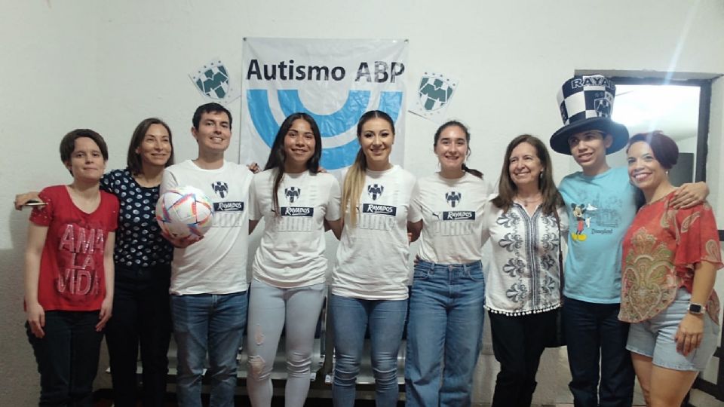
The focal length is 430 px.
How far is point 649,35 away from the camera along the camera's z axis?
9.31ft

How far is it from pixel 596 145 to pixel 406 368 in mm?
1368

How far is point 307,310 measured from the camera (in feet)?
6.38

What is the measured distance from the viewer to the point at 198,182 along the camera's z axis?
196 centimetres

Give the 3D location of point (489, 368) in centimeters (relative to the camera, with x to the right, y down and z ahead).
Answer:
(86, 111, 287)

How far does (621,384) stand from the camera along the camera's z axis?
1.82m

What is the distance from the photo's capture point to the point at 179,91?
290 cm

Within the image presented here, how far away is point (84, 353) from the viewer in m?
1.88

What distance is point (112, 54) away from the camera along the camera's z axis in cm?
289

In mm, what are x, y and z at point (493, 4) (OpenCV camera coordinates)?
(880, -1334, 2848)

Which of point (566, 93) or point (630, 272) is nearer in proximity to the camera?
point (630, 272)

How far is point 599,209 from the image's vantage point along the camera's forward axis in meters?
1.90

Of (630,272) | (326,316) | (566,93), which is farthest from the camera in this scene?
(326,316)

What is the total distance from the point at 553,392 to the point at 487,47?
2.34 metres

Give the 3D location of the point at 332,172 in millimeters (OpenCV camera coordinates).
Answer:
(-196, -206, 2871)

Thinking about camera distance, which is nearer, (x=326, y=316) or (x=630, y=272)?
(x=630, y=272)

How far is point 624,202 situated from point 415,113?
140 centimetres

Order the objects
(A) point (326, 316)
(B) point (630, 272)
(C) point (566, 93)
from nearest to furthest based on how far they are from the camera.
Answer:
(B) point (630, 272), (C) point (566, 93), (A) point (326, 316)

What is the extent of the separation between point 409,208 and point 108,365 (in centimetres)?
235

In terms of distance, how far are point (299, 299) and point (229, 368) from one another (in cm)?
47

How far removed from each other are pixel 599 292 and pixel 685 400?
178 centimetres

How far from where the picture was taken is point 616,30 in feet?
9.30

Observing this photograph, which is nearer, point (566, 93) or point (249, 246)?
point (566, 93)
